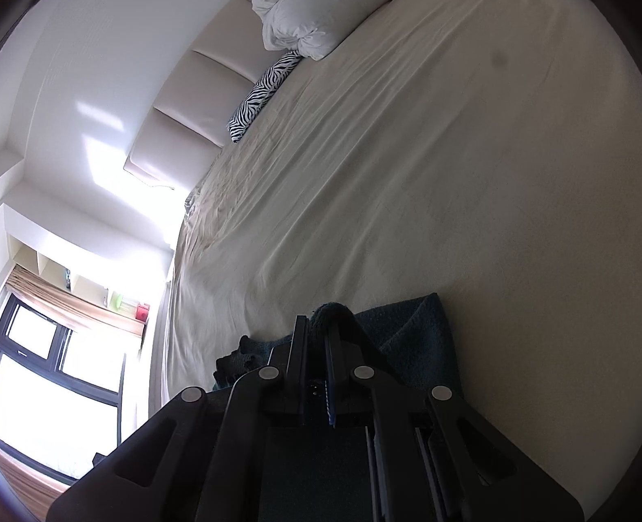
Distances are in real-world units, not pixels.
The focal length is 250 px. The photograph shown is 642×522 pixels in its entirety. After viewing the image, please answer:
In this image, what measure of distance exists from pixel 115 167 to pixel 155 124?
57.0 cm

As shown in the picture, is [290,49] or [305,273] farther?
[290,49]

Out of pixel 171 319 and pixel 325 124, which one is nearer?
pixel 325 124

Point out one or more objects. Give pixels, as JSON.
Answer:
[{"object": "window", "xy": [58, 382]}]

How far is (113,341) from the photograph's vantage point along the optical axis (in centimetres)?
173.3

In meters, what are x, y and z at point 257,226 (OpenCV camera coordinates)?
(-0.118, -0.065, 0.459)

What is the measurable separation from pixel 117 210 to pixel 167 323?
4.972ft

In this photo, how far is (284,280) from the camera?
31.4 centimetres

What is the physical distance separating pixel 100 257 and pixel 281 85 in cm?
186.4

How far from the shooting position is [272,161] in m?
0.576

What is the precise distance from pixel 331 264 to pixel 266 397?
0.197 metres

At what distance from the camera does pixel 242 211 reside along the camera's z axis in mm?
589

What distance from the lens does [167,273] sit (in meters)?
1.936

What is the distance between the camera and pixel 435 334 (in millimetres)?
150

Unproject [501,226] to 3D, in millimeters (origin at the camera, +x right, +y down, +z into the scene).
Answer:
(125, -23, 141)

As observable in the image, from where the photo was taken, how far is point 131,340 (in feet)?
6.130

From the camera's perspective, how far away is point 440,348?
0.144m

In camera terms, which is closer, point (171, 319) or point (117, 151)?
point (171, 319)
